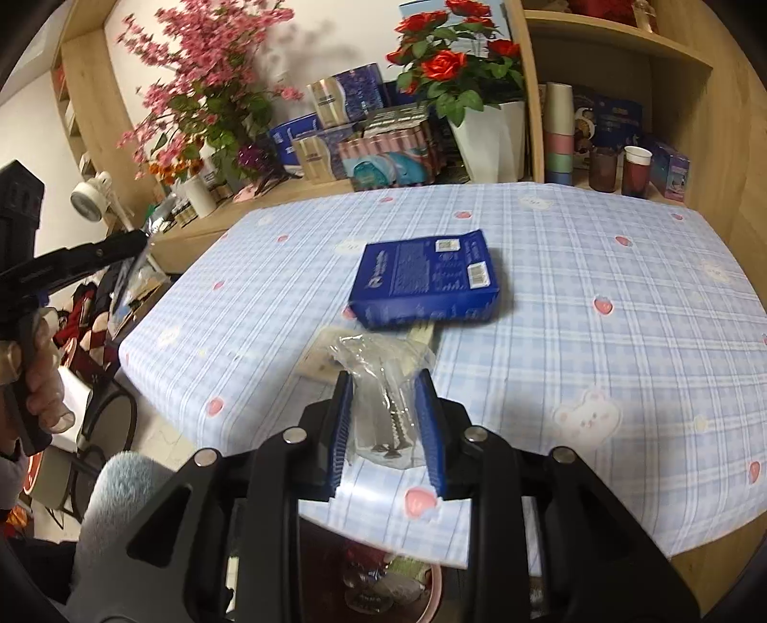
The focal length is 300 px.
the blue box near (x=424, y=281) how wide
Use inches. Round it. ~6 in.
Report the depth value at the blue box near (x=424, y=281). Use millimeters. ~303 mm.
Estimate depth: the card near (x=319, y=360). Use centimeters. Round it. ~31 cm.
